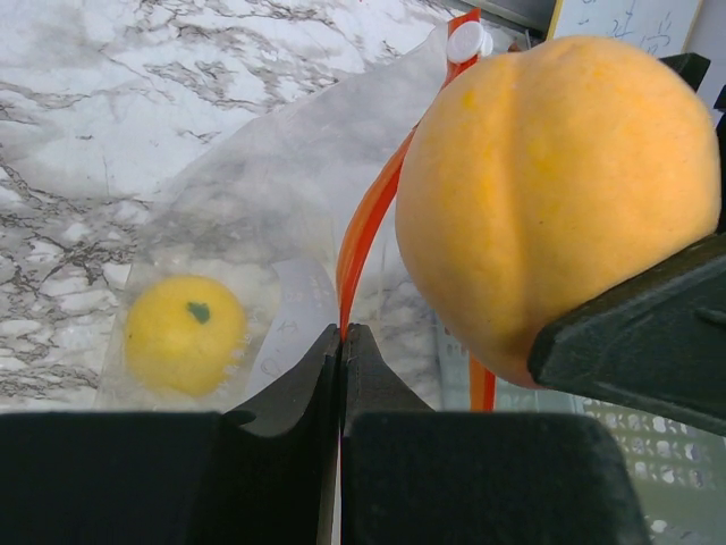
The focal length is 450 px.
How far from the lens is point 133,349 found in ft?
0.877

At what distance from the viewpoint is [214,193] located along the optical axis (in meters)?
0.365

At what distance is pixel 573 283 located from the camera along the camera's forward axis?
9.3 cm

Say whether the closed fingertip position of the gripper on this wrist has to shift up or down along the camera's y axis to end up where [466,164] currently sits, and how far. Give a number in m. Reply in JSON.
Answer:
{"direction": "up", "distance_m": 0.045}

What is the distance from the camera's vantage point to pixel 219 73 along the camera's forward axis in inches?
15.21

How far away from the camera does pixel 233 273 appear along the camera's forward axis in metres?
0.361

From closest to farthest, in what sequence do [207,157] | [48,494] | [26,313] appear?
[48,494], [26,313], [207,157]

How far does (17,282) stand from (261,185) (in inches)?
7.43

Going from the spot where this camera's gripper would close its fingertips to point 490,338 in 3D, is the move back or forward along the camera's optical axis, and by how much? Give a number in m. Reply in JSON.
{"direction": "back", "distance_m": 0.039}

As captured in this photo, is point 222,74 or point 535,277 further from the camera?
point 222,74

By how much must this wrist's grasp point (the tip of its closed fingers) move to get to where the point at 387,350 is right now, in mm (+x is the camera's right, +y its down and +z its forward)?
(26, 49, 273)

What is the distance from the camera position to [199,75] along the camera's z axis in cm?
37.7

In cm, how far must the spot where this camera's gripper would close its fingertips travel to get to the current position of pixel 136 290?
23.8

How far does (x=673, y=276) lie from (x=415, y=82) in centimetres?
47.4

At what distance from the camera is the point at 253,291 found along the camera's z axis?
36.7 centimetres

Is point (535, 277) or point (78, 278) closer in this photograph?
point (535, 277)

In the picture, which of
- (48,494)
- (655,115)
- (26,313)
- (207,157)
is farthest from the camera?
(207,157)

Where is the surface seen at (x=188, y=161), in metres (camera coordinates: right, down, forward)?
(-0.145, -0.095, 0.359)

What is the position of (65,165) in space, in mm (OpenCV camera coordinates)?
(-216, -81, 314)

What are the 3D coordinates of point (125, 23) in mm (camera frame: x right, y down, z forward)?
(-195, -205, 354)

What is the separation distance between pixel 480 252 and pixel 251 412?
60mm

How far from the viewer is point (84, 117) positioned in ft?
1.070

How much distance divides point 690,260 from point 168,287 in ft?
0.883

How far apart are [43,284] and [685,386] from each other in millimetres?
350

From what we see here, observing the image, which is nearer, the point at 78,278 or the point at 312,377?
the point at 312,377

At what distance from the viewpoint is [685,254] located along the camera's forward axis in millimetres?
89

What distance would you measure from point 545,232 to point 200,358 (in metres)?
0.235
